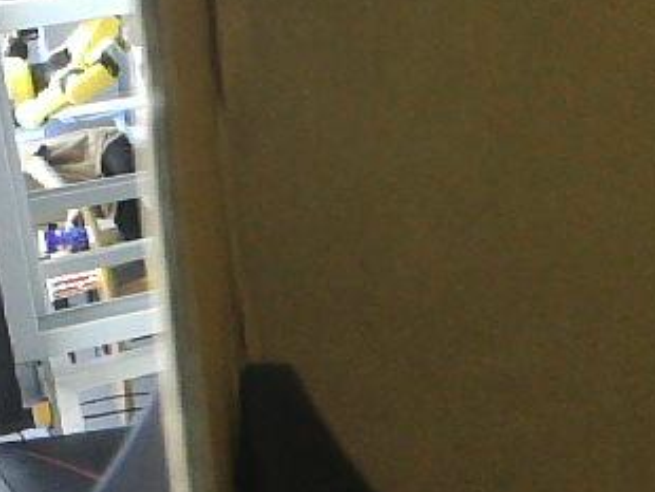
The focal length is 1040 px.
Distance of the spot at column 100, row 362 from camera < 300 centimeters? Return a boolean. true
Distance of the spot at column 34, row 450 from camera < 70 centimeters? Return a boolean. false
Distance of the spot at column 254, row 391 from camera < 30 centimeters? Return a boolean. true
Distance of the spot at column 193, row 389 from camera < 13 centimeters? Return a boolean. true
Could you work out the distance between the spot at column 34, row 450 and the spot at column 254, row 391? about 164.8 centimeters
